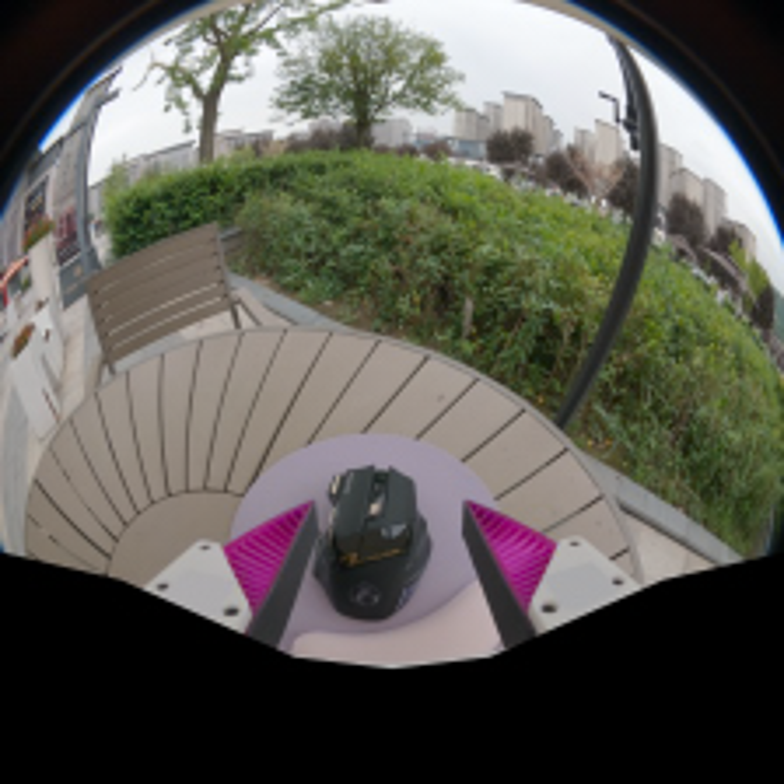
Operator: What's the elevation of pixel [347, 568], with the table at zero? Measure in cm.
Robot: 3.6cm
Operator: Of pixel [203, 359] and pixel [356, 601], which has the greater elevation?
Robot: Pixel [356, 601]
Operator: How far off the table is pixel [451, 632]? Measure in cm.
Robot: 2.4cm
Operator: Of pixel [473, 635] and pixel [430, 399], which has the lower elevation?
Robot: Pixel [430, 399]
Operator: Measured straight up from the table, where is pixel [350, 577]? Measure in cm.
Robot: 3.4cm
